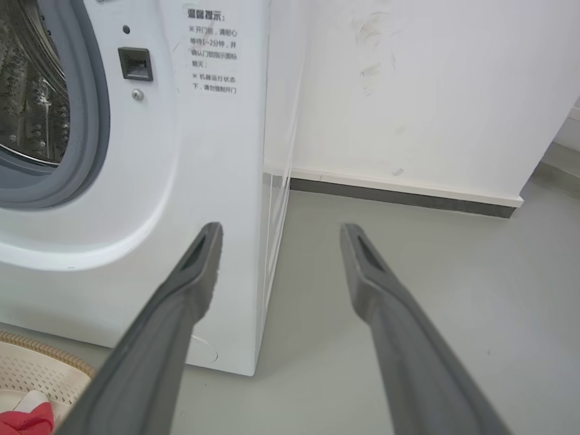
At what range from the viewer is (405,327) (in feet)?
0.236

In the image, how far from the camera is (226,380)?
0.500 m

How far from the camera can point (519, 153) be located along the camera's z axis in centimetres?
81.7

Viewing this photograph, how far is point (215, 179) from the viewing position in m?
0.246

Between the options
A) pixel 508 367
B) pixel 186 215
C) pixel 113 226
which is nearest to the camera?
pixel 186 215

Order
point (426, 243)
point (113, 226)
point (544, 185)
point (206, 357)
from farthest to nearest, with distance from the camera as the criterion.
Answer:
point (544, 185)
point (426, 243)
point (206, 357)
point (113, 226)

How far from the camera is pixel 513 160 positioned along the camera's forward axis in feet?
2.724

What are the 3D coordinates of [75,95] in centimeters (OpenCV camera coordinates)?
(-17.4, -9.9, 23.0)

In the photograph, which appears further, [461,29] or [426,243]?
[426,243]

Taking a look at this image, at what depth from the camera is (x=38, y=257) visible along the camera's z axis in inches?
14.39

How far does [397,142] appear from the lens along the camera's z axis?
836mm

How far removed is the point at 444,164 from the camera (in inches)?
33.70

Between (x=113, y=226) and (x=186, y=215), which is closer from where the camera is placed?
(x=186, y=215)

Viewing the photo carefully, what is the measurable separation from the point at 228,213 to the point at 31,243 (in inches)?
11.66

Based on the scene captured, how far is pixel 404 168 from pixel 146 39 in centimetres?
80.5

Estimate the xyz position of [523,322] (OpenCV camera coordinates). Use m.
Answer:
(0.496, 0.224, 0.642)

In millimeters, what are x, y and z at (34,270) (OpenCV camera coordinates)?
(-332, 69, 365)

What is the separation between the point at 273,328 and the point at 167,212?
39.4 centimetres

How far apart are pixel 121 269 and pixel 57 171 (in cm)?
12.4

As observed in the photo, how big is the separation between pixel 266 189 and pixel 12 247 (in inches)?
14.24

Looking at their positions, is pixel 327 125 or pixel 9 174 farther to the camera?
pixel 327 125

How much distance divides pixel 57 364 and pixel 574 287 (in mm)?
1057

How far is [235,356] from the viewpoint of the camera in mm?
444
